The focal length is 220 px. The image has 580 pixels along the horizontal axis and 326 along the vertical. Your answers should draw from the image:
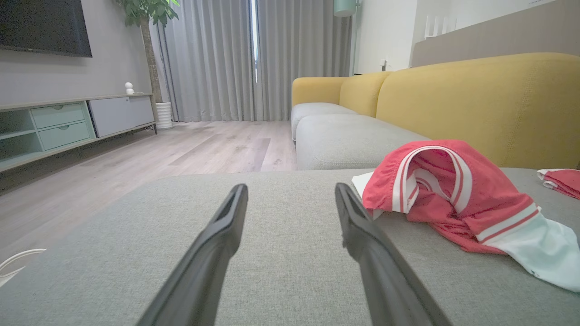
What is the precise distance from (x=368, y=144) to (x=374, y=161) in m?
0.105

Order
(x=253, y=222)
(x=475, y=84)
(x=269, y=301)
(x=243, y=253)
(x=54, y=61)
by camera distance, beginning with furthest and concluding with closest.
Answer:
(x=54, y=61) > (x=475, y=84) > (x=253, y=222) > (x=243, y=253) > (x=269, y=301)

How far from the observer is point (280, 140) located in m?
2.460

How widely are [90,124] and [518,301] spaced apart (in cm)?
254.5

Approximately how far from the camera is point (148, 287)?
0.222 metres

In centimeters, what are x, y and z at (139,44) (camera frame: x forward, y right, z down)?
(287.1, -202.1, -171.5)

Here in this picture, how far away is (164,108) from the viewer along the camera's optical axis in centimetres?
295.3

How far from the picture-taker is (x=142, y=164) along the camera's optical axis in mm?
1737

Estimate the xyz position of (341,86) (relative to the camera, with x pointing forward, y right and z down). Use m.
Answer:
(2.733, 0.636, -1.064)

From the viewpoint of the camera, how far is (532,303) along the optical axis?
0.197 meters

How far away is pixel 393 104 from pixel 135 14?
3201mm

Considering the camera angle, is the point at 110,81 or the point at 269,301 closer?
the point at 269,301

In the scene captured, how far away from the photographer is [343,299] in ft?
0.685

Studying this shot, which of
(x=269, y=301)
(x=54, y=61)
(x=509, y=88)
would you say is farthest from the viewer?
(x=54, y=61)

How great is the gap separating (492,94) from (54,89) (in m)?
2.952

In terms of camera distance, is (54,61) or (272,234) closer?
(272,234)

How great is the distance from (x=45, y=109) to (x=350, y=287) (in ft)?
7.264

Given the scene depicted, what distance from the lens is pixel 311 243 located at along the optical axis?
10.77 inches

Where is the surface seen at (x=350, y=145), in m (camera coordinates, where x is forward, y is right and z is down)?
(0.802, 0.217, -0.099)

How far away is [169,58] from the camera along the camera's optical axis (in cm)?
342.4

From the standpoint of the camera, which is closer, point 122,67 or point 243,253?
point 243,253

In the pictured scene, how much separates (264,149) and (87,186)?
131.5cm

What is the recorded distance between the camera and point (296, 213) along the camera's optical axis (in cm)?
33.5
